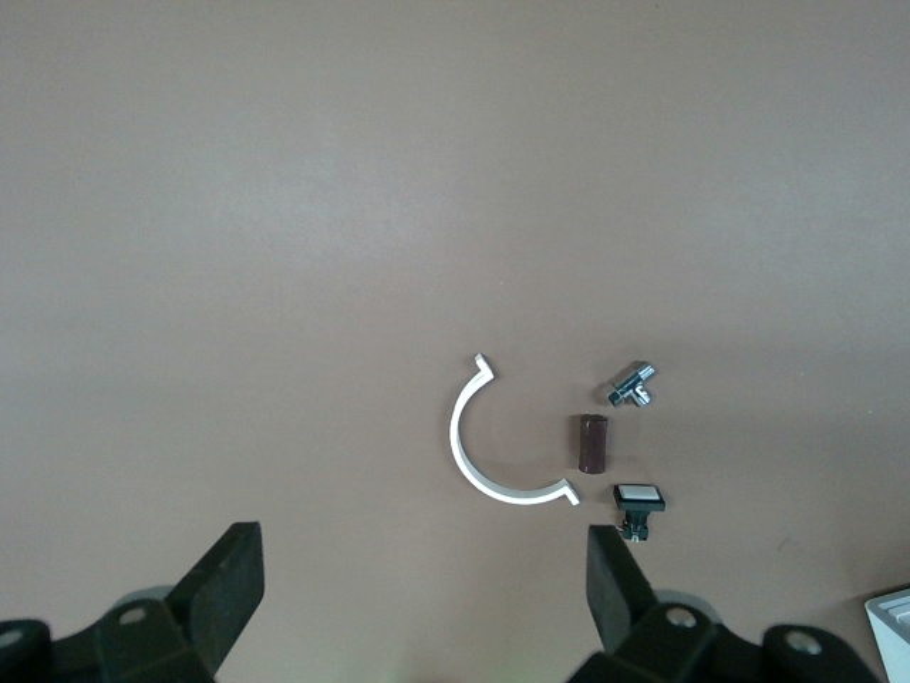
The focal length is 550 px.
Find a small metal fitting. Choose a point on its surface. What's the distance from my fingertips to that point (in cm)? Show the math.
Where the fingertips would meet: pixel (424, 556), depth ≈ 16.4 cm
Small metal fitting: pixel (627, 384), depth ≈ 59.7 cm
Ahead = object depth − fingertip depth = 59.7 − 16.4 = 43.3 cm
Right of the fingertips ≈ 19.3 cm
Down from the fingertips ≈ -2.2 cm
Straight-line distance = √(ahead² + right² + down²) = √(43.3² + 19.3² + (-2.2)²) = 47.5 cm
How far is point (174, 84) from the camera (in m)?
0.60
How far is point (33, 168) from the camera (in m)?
0.63
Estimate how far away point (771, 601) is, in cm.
64.1
